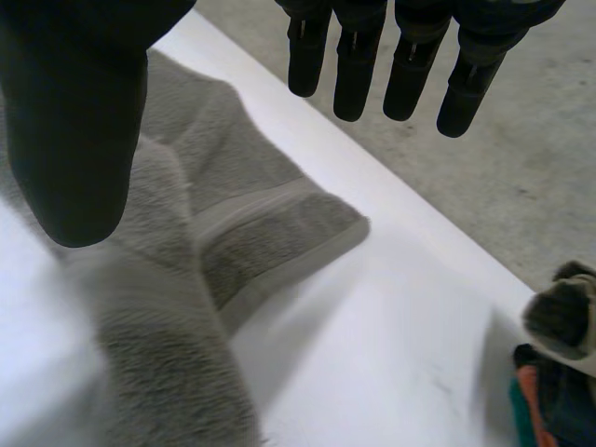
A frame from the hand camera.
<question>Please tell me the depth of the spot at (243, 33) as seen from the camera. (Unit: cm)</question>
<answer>70.5 cm</answer>
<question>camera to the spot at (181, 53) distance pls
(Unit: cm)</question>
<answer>51.8 cm</answer>
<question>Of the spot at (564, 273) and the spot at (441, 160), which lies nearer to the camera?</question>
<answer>the spot at (564, 273)</answer>
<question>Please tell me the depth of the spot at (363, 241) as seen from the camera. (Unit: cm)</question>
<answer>37.8 cm</answer>
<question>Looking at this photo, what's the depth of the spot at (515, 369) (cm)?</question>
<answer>36.7 cm</answer>
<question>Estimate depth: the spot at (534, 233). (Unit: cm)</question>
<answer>58.1 cm</answer>
